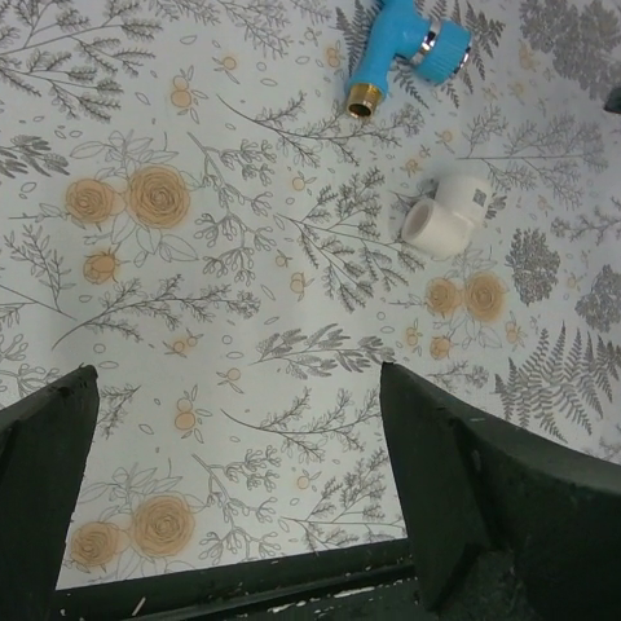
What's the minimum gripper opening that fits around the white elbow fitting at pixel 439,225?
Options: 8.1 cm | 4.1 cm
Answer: 4.1 cm
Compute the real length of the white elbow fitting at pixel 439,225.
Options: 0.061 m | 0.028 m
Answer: 0.061 m
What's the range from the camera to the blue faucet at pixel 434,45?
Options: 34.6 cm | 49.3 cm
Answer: 34.6 cm
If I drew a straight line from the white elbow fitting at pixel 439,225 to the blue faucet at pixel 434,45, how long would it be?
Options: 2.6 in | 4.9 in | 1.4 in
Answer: 4.9 in
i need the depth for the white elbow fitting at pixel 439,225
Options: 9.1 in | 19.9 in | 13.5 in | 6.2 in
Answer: 13.5 in
